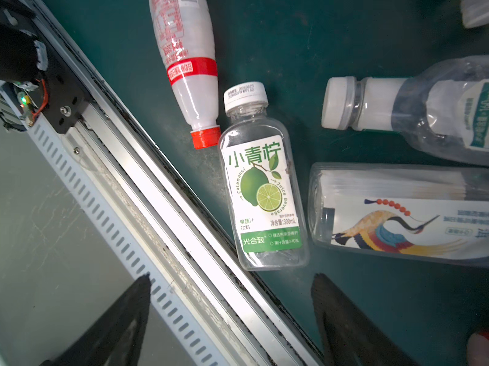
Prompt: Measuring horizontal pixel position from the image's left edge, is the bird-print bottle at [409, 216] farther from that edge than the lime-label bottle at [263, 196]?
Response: Yes

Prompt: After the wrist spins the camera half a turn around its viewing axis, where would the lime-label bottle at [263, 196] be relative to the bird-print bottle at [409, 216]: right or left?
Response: Right

